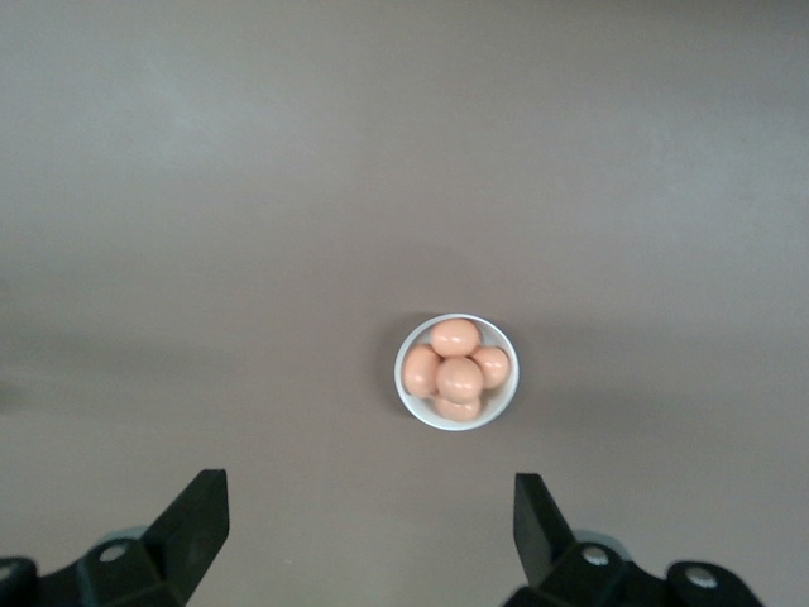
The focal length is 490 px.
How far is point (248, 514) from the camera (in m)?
0.552
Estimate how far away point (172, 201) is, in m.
0.483
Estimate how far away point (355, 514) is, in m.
0.555
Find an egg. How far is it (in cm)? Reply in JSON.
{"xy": [453, 338], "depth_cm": 46.6}
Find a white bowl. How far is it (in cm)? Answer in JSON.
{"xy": [496, 398], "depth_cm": 48.9}
